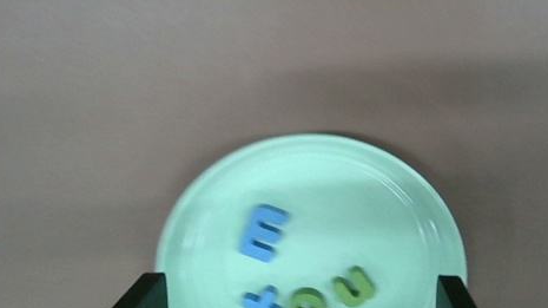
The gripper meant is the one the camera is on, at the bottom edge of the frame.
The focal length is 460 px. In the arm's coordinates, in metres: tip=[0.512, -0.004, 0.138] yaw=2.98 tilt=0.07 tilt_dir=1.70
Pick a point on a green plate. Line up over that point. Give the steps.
Green plate: at (362, 210)
Where the gripper would land: (310, 188)
Error right in the picture ~ 0.034 m
Error up in the picture ~ -0.017 m
Picture right, in the arm's axes = (cos(yaw), sin(yaw)) = (cos(2.98), sin(2.98)) = (-0.987, 0.161)
Picture up, in the arm's axes = (-sin(yaw), cos(yaw)) = (-0.161, -0.987)
Move = error right * picture right + error up * picture up = 0.034 * (-0.987, 0.161) + (-0.017) * (-0.161, -0.987) = (-0.031, 0.022) m
Goal = tip + move = (0.512, -0.004) + (-0.031, 0.022) = (0.481, 0.018) m
Length of the move = sqrt((-0.031)**2 + 0.022**2) = 0.038 m
Lined up to begin with (within 0.02 m)? 0.038 >= 0.02, so no
